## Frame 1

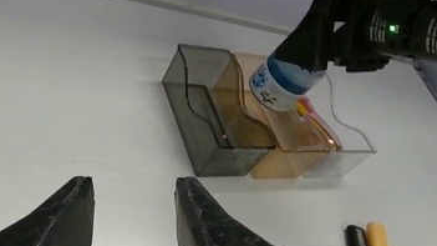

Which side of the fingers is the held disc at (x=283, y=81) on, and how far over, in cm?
right 16
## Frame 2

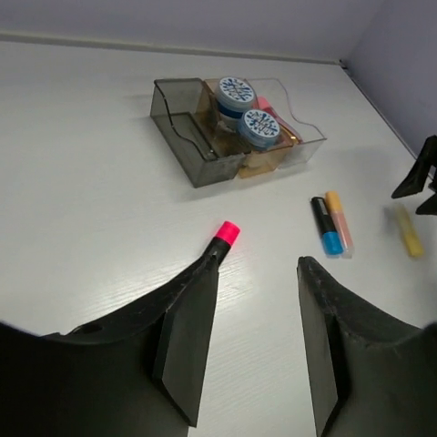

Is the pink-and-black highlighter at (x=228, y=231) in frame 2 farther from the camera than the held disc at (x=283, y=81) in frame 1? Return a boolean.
False
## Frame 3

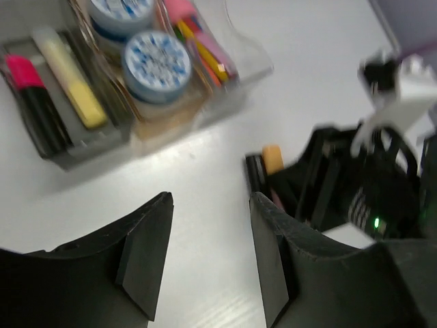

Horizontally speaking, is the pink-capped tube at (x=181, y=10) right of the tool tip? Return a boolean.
False
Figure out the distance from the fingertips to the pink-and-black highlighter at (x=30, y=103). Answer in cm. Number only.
21
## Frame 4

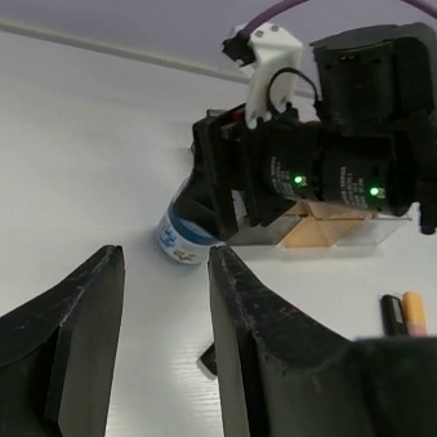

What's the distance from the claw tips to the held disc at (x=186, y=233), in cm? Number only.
33
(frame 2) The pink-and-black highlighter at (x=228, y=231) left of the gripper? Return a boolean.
True
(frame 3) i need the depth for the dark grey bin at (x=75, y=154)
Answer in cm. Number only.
24
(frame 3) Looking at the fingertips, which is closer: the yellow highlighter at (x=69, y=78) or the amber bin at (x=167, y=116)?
amber bin
